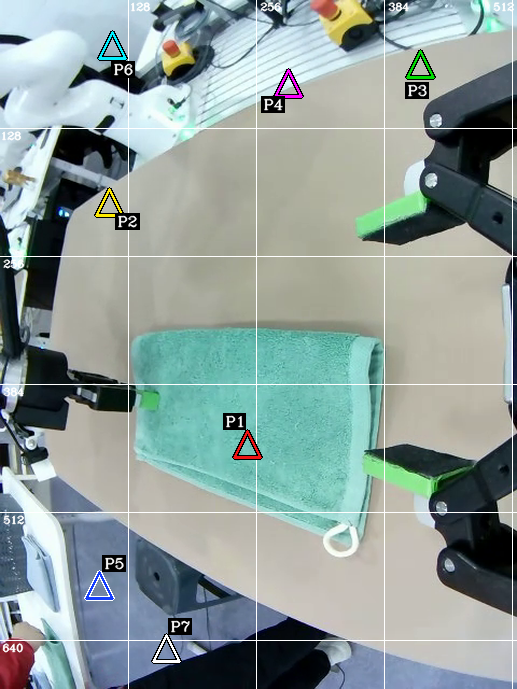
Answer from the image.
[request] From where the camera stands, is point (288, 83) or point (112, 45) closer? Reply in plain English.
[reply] Comparing point (288, 83) with point (112, 45), the nearer to the camera is point (288, 83).
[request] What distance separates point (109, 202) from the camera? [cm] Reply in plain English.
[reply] The z-distance from the camera to point (109, 202) is 68.5 cm.
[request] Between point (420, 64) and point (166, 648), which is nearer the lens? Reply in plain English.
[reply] For point (166, 648) versus point (420, 64), closer to the camera is point (420, 64).
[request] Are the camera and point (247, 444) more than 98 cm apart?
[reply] Nope.
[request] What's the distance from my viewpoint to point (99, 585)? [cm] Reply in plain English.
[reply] The scene depth at point (99, 585) is 227.7 cm.
